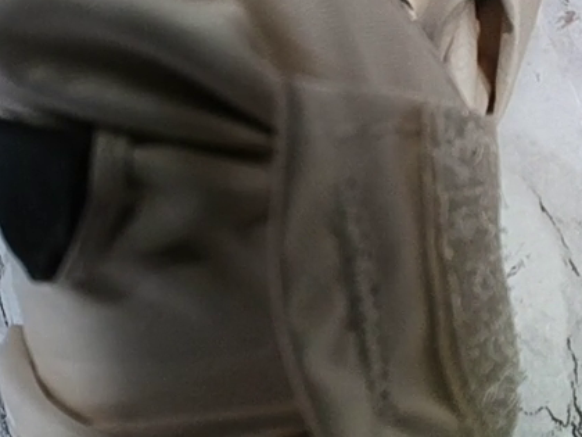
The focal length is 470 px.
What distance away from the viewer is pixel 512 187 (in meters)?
0.08

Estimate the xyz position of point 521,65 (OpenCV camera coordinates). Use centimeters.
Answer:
(4.2, -2.7, 7.5)

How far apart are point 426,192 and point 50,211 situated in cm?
5.3

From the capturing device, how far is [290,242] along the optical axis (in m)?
0.06

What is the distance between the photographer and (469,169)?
2.78 inches

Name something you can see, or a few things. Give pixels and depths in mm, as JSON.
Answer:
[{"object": "fabric", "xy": [204, 197], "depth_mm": 59}]

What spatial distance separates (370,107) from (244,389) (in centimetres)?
4.3

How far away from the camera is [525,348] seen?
0.08m

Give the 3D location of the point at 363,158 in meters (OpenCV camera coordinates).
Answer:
(0.010, -0.008, 0.064)

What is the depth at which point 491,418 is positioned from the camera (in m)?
0.08

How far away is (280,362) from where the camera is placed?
63mm

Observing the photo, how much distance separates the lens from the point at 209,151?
5.9cm

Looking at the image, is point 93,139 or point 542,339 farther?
point 542,339

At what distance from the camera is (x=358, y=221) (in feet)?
0.21

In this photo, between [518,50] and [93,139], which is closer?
[93,139]
